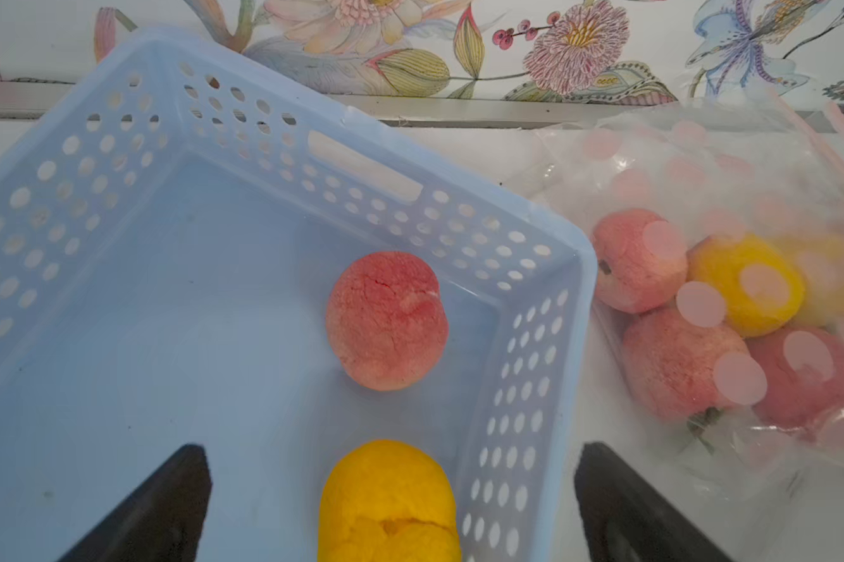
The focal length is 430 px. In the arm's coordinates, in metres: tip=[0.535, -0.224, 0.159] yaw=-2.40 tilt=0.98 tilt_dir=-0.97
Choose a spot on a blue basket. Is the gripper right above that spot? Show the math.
Blue basket: pixel (57, 202)
Spot straight below the gripper: (346, 472)
Offset right in the picture ≈ -0.141 m
Offset up in the picture ≈ 0.102 m
Picture right, in the arm's axes = (cos(yaw), sin(yaw)) = (cos(-2.40), sin(-2.40)) = (-0.737, -0.675)
Picture up, in the arm's axes = (-sin(yaw), cos(yaw)) = (0.675, -0.737)
Move = offset right · picture right + offset up · picture up = -0.141 · (-0.737, -0.675) + 0.102 · (0.675, -0.737) = (0.173, 0.020) m
New position = tip + move = (0.535, -0.224) + (0.173, 0.020) = (0.708, -0.204) m
Length of the move = √(0.173² + 0.020²) = 0.174 m
Lined up (within 0.02 m)? 0.174 ≥ 0.02, so no
